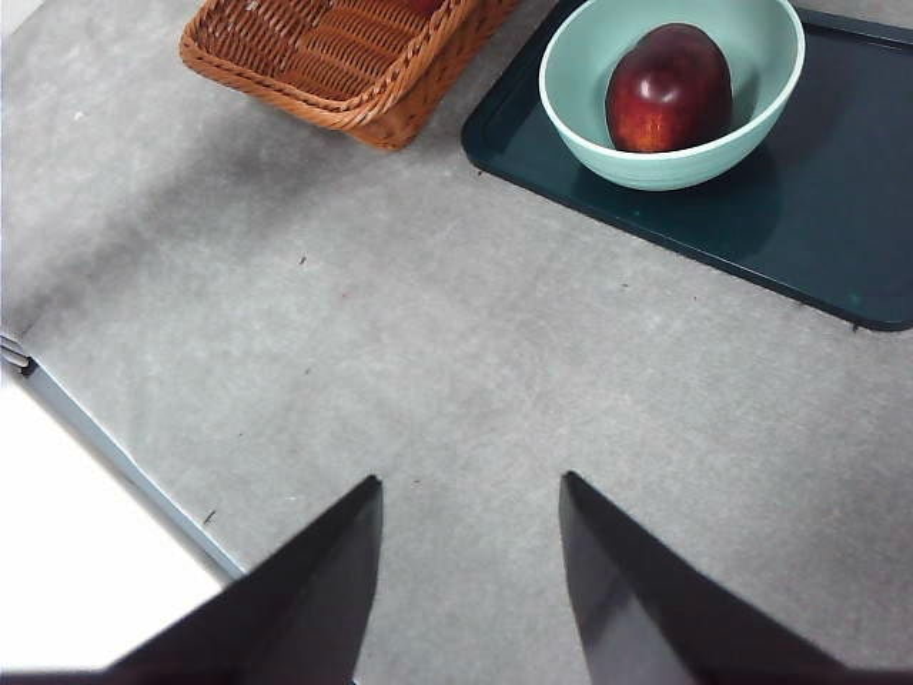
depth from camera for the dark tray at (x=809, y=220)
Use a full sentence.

Measured from the camera, the dark tray is 31.1 centimetres away.

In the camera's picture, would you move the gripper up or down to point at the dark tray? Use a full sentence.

For the jaws to point directly at the dark tray, the camera frame direction is up.

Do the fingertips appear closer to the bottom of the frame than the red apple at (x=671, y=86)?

Yes.

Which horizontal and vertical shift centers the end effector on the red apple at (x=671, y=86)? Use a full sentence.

Pointing the fingers straight at the red apple at (x=671, y=86) calls for a shift of 9.3 centimetres to the right and 7.4 centimetres up.

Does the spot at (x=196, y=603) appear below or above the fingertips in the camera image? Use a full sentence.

The spot at (x=196, y=603) appears below the fingertips in the camera image.

